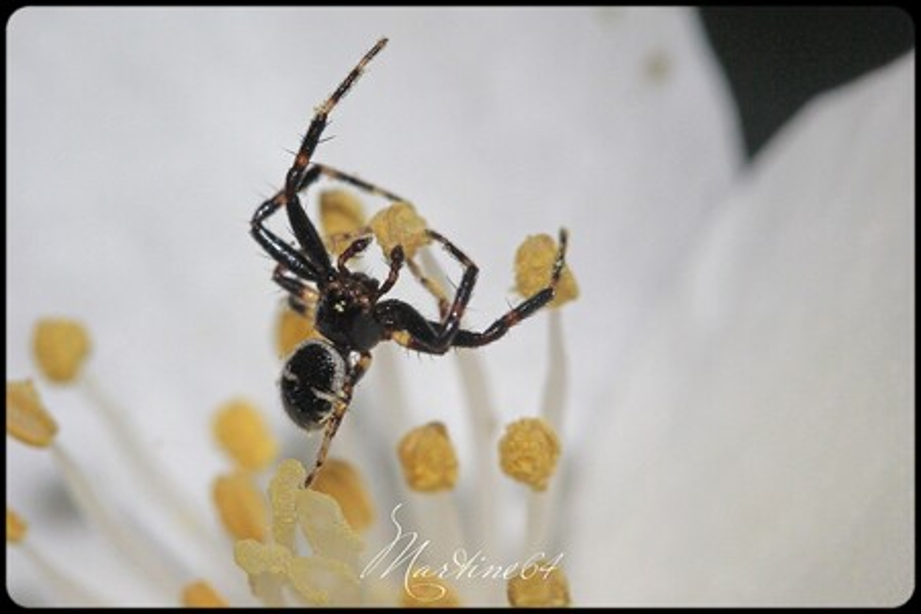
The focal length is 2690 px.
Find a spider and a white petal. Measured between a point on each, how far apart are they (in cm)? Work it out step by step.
Spider: at (357, 293), depth ≈ 5.8 cm
White petal: at (774, 387), depth ≈ 6.3 cm
Gap across the image ≈ 1.0 cm
Depth gap = 6.3 - 5.8 = 0.5 cm
Straight-line distance = sqrt(gap across the image^2 + depth gap^2) = sqrt(1.0^2 + 0.5^2) = 1.1 cm
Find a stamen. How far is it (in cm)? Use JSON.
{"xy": [481, 463], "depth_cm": 6.3}
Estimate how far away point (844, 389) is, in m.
0.06
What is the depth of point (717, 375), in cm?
6.6
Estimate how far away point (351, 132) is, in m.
0.07
